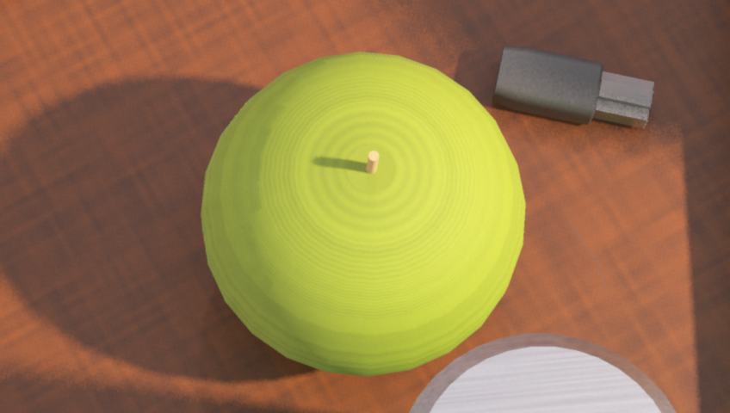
sensor-to-plug at (569, 88) distance	648 mm
the surface at (296, 169) observed depth	572 mm
viewer distance to the surface at (528, 101)	648 mm
